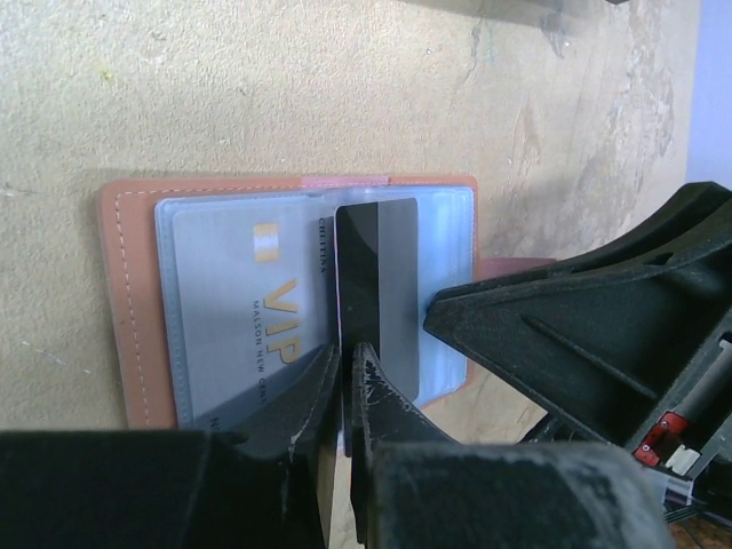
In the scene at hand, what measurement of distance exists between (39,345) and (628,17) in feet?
1.35

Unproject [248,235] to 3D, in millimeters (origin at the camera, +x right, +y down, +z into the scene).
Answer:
(-34, -12, 124)

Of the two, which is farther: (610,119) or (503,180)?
(610,119)

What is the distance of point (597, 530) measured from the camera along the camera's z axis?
0.03 metres

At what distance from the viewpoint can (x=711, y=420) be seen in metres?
0.14

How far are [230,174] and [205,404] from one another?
65 mm

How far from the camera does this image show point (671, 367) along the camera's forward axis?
0.14 metres

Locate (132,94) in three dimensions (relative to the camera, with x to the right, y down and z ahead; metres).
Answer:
(-0.059, -0.045, 0.108)

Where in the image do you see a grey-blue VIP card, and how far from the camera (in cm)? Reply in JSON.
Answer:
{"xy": [240, 309], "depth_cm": 12.5}

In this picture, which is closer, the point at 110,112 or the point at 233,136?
the point at 110,112

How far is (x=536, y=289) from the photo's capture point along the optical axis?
156mm

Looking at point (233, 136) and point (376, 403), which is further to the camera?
point (233, 136)

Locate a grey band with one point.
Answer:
(398,277)

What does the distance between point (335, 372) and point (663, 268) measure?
0.11 metres

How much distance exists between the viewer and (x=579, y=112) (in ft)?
0.95

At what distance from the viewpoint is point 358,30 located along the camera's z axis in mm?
154

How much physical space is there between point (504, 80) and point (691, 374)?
0.16m

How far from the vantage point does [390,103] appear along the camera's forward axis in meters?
0.17

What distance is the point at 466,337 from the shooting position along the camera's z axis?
0.17 meters
